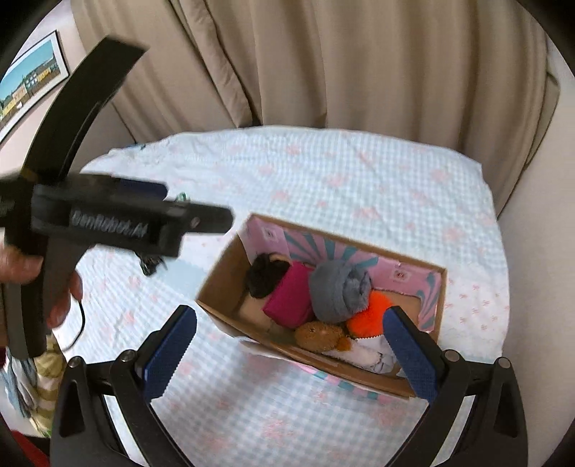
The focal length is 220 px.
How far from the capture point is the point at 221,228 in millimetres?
132

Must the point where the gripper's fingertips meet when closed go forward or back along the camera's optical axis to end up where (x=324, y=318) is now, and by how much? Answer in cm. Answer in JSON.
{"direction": "forward", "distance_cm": 14.3}

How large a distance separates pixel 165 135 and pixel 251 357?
1364 millimetres

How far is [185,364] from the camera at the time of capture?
324 mm

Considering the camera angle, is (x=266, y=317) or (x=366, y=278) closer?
(x=366, y=278)

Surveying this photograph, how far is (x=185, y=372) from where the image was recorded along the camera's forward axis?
314mm

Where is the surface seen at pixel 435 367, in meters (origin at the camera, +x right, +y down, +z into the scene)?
(0.056, 0.046, 0.060)

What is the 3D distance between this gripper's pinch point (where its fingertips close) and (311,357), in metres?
0.139

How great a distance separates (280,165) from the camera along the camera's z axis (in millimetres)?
563

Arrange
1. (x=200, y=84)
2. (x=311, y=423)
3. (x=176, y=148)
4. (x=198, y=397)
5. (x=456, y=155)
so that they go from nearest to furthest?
(x=311, y=423) → (x=198, y=397) → (x=456, y=155) → (x=200, y=84) → (x=176, y=148)

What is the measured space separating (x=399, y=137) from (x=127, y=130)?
162.9 centimetres

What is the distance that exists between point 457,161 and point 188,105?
107.2 centimetres

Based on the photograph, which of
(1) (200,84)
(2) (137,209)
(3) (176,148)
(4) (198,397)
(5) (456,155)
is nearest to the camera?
(2) (137,209)

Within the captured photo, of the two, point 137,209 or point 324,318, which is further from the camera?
point 324,318

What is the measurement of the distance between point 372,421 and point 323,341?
0.151 metres

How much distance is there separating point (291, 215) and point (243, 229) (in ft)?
0.499

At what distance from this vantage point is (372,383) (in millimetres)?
185

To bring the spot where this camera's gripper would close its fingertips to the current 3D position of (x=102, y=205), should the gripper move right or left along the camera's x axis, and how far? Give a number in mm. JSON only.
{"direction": "left", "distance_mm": 70}

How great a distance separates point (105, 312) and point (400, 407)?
674mm

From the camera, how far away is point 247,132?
0.660 meters

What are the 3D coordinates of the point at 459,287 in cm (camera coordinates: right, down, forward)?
(30.2, 7.5, 29.8)

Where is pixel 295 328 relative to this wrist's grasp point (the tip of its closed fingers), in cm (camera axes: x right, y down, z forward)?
(1.0, 8.2, 17.2)

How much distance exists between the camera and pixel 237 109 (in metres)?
0.737

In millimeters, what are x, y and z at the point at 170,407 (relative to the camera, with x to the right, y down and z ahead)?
(-211, 291, 271)

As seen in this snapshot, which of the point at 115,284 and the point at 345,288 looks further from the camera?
the point at 115,284

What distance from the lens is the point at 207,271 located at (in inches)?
17.08

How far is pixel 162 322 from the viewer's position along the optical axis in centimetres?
38.0
